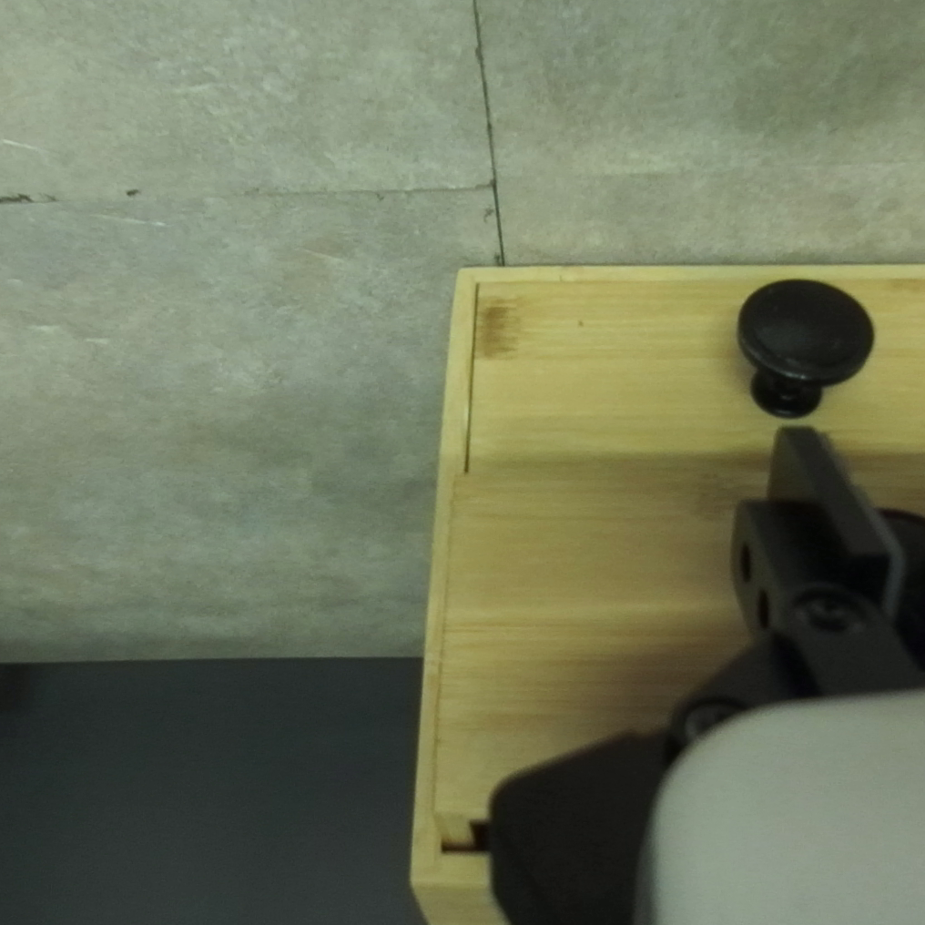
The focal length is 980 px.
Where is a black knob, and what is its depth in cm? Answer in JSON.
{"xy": [804, 320], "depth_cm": 23.3}
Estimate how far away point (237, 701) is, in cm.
53.0
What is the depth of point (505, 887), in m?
0.096
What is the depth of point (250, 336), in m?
0.301
